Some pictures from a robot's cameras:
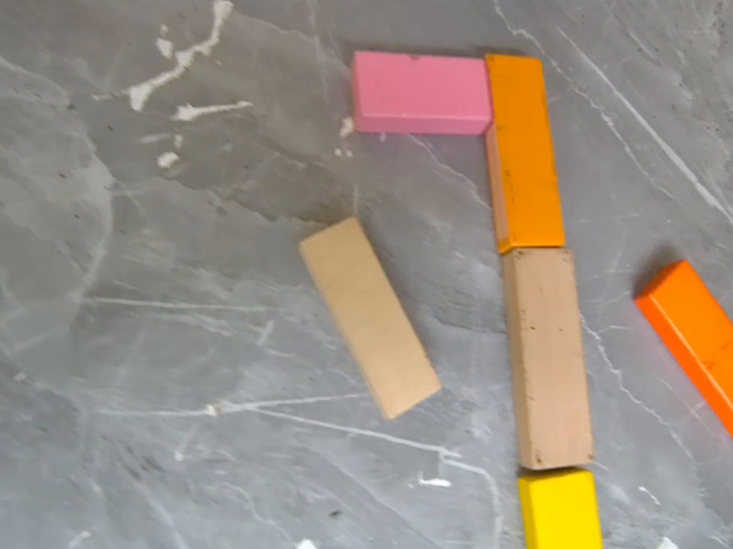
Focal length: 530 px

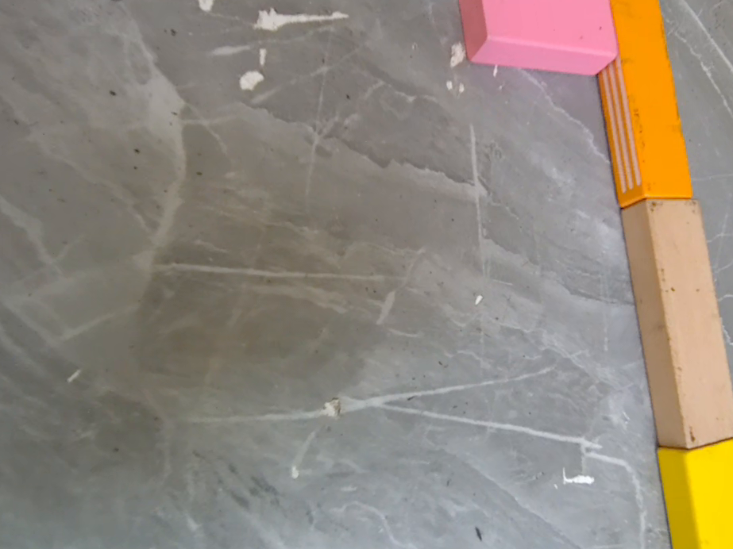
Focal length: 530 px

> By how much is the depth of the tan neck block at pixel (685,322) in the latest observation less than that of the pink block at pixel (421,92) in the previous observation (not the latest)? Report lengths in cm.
3 cm
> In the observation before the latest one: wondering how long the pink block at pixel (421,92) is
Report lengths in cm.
About 6 cm
